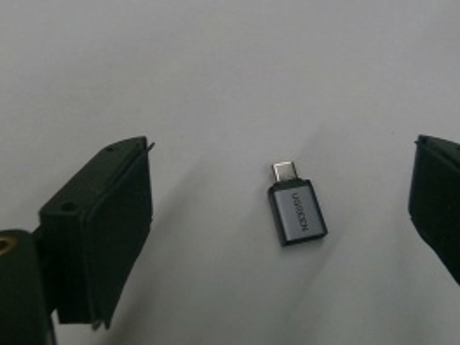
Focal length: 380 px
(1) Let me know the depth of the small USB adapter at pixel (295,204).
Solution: ~11.9 cm
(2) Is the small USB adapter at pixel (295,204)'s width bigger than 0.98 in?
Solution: no
